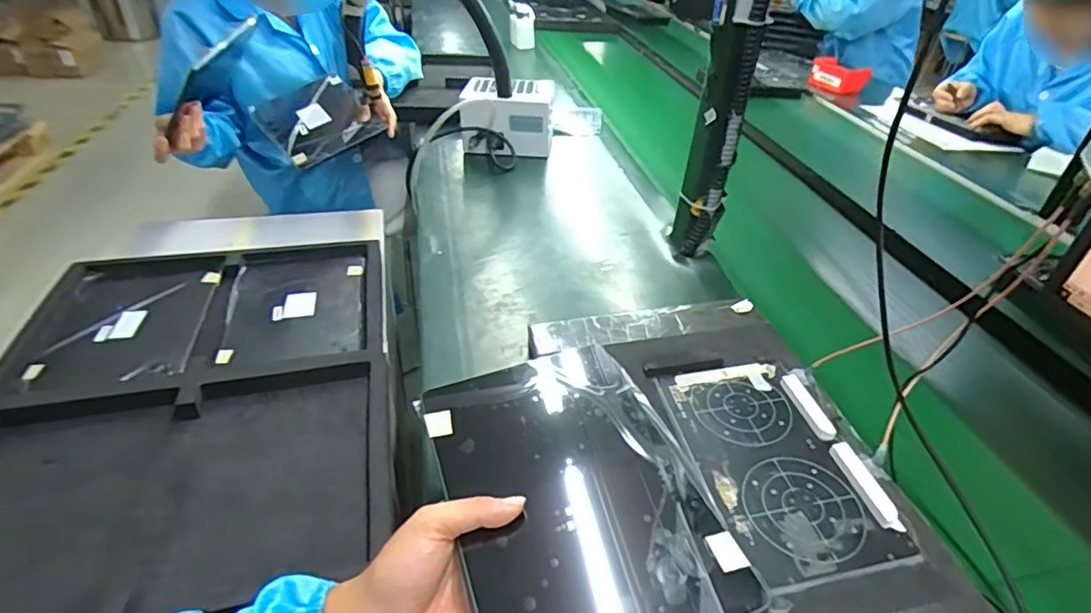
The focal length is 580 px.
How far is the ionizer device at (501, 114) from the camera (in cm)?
106.7
